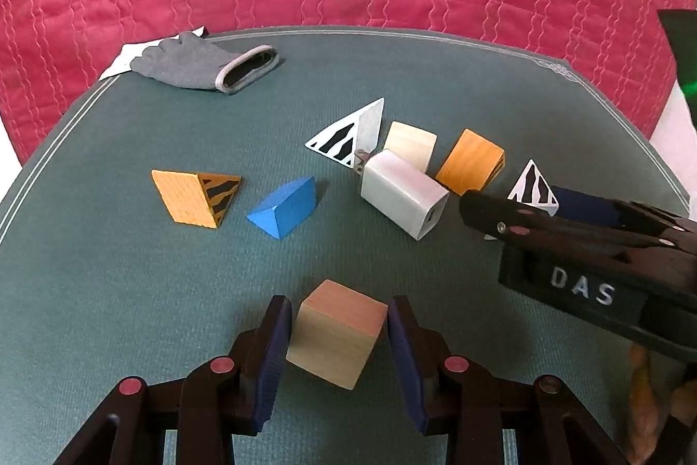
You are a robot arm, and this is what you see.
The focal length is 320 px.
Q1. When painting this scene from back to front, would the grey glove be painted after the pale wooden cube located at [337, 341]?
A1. no

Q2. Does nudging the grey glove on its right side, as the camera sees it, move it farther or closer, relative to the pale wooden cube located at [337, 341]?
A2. farther

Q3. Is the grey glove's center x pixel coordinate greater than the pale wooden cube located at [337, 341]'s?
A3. no

